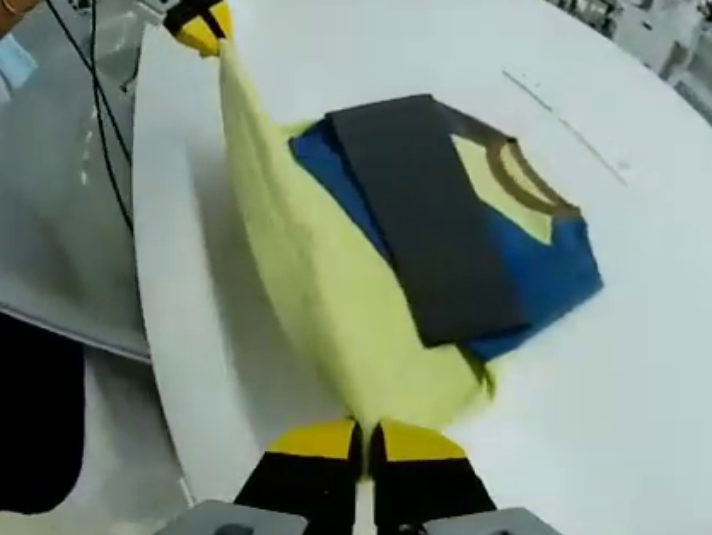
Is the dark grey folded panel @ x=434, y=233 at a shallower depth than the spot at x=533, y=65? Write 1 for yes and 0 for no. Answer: 1
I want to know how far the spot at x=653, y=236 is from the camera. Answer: 33.0 cm.
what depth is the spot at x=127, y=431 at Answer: 26.4 cm.
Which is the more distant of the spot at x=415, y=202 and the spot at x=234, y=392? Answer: The spot at x=415, y=202.
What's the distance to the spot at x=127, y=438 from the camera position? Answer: 26.1 cm.
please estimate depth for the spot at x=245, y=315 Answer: 27.7 cm.
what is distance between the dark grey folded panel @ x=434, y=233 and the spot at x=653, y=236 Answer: 29.3 cm.
